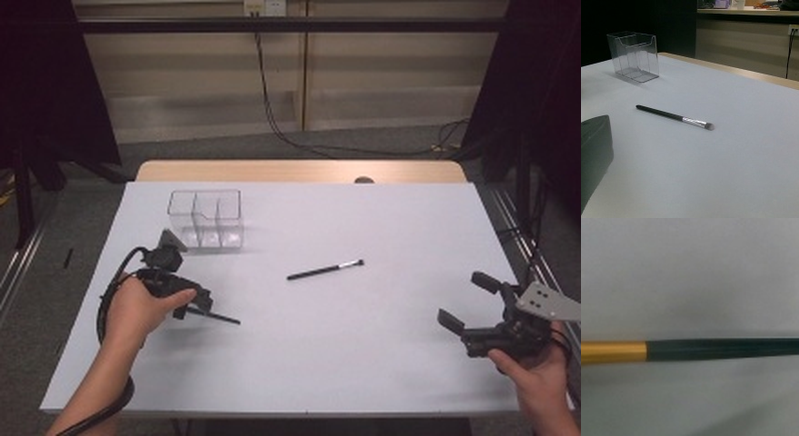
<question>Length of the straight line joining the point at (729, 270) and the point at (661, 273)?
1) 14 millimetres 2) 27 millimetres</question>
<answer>2</answer>
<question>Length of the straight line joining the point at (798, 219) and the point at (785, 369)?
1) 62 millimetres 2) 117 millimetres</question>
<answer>1</answer>
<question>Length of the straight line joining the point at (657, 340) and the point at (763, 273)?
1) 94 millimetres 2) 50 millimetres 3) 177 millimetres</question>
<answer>2</answer>
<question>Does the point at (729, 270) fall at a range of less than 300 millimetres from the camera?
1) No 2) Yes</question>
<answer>2</answer>
